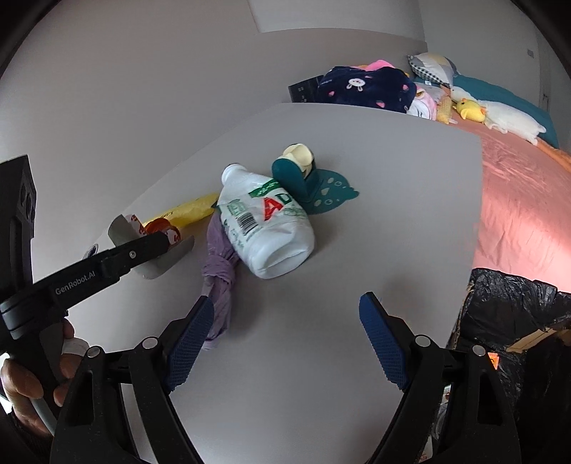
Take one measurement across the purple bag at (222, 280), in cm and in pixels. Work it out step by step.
True size ≈ 2.4 cm
Opposite edges: (203, 278), (234, 282)
Apparent size = sqrt((234 - 203)^2 + (282 - 278)^2) = 31 px
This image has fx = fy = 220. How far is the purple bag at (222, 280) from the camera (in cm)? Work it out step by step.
Depth = focal length * true size / apparent size = 220 * 2.4 / 31 = 17.0 cm
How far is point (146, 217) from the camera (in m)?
0.298
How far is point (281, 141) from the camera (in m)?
0.332
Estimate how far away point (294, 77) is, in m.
0.501
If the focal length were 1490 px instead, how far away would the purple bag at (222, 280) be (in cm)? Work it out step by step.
Depth = focal length * true size / apparent size = 1490 * 2.4 / 31 = 115.4 cm
